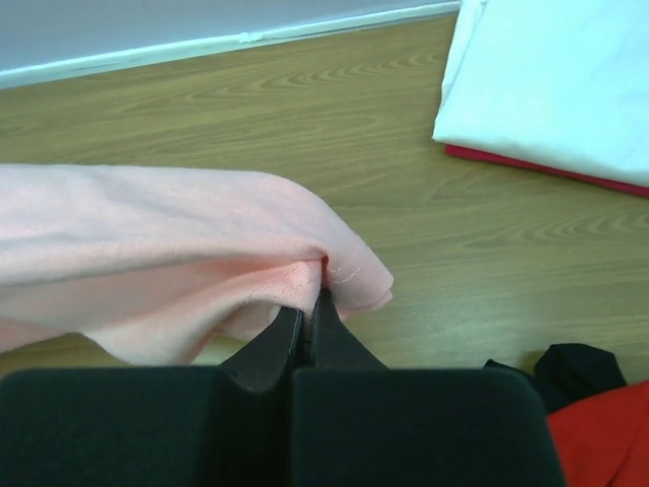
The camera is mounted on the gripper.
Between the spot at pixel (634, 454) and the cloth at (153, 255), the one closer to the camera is the cloth at (153, 255).
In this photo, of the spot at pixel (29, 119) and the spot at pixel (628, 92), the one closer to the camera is the spot at pixel (628, 92).
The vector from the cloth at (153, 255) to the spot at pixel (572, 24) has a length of 45.9 centimetres.
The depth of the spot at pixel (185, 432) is 3.2 centimetres.
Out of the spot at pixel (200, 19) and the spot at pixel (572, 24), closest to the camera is the spot at pixel (572, 24).
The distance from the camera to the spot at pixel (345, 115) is 47.3 centimetres.
